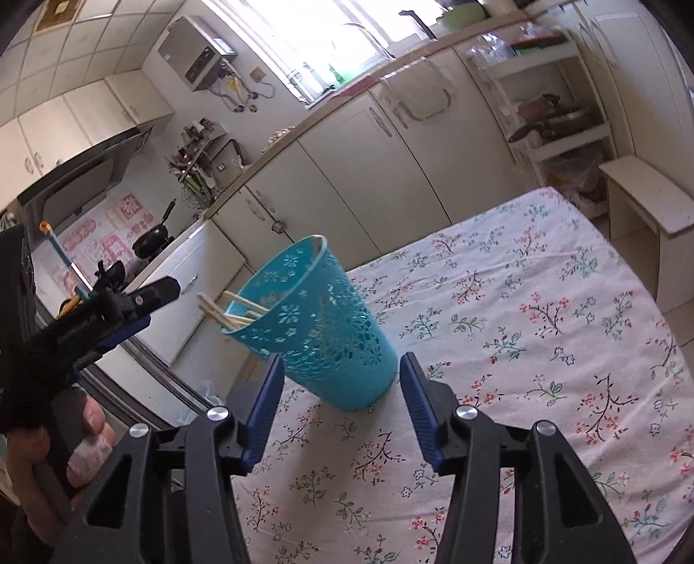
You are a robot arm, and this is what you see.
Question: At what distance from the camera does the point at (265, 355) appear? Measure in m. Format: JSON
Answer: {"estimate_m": 0.23}

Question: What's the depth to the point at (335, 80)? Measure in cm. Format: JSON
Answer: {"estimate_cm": 130}

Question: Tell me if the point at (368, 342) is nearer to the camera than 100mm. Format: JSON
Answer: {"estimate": false}

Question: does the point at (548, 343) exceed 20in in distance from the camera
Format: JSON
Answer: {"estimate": false}

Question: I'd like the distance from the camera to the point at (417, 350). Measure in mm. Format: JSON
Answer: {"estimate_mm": 293}

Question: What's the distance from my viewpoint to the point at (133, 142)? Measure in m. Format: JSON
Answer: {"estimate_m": 1.18}

